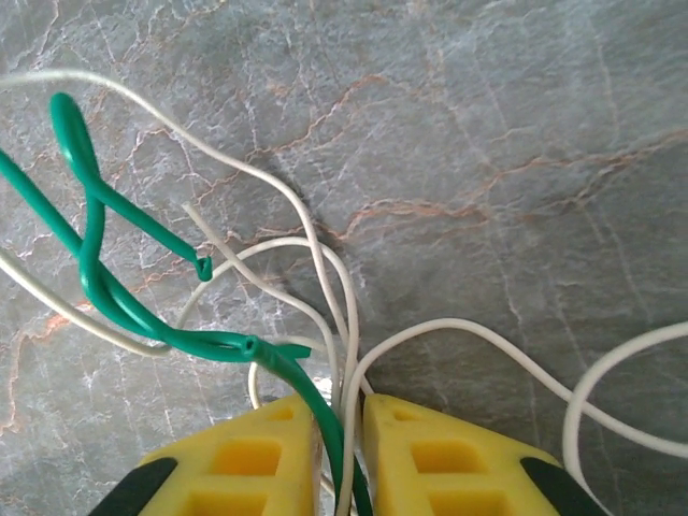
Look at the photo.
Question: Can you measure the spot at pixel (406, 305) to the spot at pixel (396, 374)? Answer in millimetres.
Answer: approximately 15 millimetres

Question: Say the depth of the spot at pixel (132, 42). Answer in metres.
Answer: approximately 0.119 metres

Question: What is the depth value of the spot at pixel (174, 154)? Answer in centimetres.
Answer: approximately 11.5 centimetres

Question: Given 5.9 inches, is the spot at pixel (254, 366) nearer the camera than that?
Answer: yes

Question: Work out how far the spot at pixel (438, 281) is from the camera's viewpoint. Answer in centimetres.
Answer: approximately 8.3 centimetres

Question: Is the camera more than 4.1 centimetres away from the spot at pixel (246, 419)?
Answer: yes

